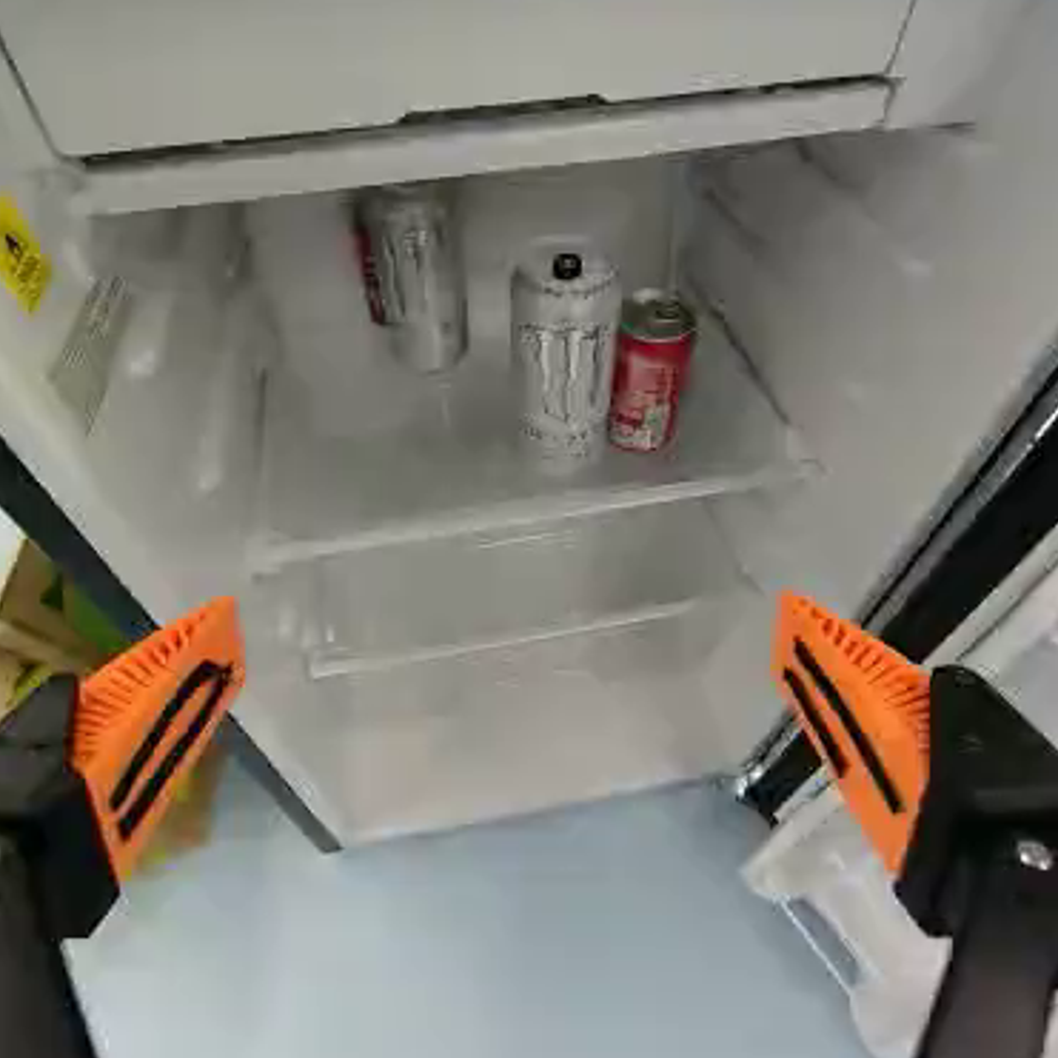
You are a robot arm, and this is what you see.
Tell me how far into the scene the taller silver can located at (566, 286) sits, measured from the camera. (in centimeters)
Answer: Roughly 37.0 cm.
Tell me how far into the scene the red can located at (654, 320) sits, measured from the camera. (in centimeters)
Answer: Roughly 43.1 cm.
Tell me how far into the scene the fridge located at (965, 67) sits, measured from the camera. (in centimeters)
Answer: Roughly 28.6 cm.
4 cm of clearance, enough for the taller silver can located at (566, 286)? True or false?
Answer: False.
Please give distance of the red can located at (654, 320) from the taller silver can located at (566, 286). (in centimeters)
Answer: Roughly 8.7 cm.
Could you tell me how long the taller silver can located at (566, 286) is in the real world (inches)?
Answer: Roughly 5.5 in.
